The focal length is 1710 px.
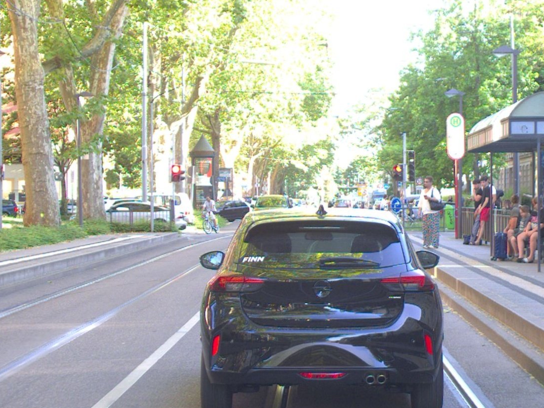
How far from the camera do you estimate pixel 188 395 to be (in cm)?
1333

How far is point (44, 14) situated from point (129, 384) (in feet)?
125

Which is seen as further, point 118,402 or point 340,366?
point 118,402

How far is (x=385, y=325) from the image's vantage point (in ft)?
36.4

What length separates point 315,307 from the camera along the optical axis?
11096 millimetres

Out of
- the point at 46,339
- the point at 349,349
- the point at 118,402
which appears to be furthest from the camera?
the point at 46,339

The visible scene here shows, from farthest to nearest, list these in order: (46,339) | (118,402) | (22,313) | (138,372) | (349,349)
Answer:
(22,313) → (46,339) → (138,372) → (118,402) → (349,349)

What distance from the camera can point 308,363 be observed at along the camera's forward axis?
434 inches

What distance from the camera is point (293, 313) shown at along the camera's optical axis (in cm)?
1120

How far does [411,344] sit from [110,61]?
52455 millimetres

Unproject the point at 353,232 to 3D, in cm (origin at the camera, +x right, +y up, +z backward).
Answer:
(55, -19, -1159)

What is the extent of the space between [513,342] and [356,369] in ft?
20.0

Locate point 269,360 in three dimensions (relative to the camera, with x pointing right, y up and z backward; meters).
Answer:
(-0.02, -1.01, -11.12)

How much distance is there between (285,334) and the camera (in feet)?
36.6

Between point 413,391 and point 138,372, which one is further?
point 138,372

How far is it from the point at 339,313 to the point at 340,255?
1.48ft

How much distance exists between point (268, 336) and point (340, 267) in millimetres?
661

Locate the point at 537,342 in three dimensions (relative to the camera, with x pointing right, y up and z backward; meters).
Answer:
(2.52, -1.31, -16.13)

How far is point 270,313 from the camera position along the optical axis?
11204 mm

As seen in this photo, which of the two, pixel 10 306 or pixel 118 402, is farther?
pixel 10 306

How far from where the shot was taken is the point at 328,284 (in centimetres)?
1121

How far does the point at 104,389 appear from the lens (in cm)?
1350

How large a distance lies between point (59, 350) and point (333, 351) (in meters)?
7.10
